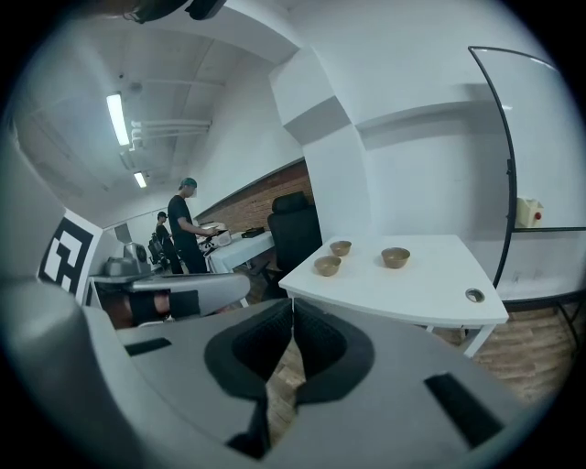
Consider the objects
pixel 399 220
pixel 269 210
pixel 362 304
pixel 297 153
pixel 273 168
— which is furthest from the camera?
pixel 269 210

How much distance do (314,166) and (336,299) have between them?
2.897ft

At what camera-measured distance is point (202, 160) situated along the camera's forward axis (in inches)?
94.95

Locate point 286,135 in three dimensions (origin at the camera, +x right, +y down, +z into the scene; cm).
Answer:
(-5.0, -84.7, 107.4)

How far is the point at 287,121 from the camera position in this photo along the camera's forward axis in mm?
781

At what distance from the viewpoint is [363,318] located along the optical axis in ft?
1.19

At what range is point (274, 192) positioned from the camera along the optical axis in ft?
5.20

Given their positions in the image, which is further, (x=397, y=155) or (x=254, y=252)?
(x=254, y=252)

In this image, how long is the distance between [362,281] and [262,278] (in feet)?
6.21

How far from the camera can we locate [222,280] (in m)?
0.10

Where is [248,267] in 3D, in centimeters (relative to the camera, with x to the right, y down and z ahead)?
(-84.6, 69.9, 260.0)

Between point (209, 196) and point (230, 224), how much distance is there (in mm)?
812

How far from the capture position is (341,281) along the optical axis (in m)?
0.49

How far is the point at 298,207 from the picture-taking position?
1.25 meters

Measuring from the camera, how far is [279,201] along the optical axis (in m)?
1.29

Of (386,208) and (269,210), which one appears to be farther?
(269,210)

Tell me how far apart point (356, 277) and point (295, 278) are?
0.839 feet
